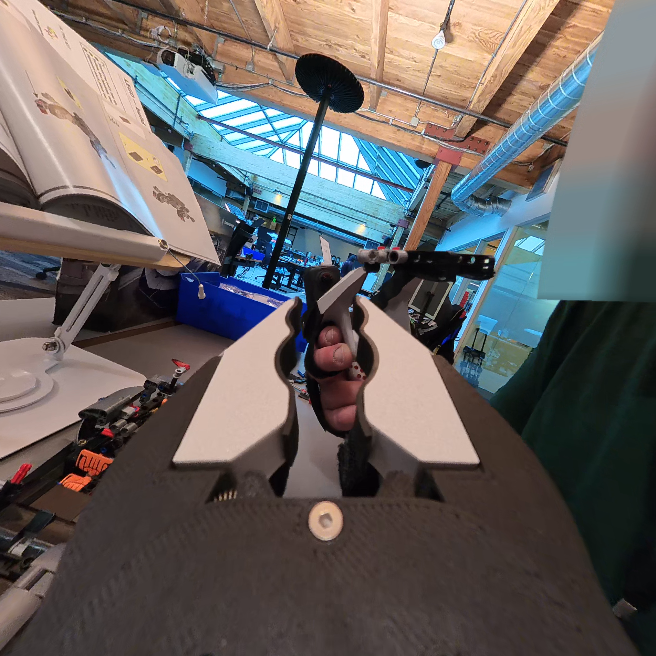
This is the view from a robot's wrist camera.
Q: From where this photo was taken, how far away is the spot at <250, 538>, in cm?
A: 4.7
Q: I'd like the distance from the camera to the blue bin at pixel <229, 312>. In cm, please.
A: 58.1
Q: How far is the open instruction book at pixel <86, 140> from me, looking through this camera, in cm?
A: 24.1
Q: the spot at <77, 49> or the spot at <259, 55> nearer to camera
A: spot at <77, 49>
Q: As seen in the photo, which lies farther from the camera: the spot at <419, 92> or the spot at <310, 6>?
A: spot at <419, 92>
Q: Which is the more faraway one, the spot at <290, 580> or the spot at <306, 160>?
A: spot at <306, 160>
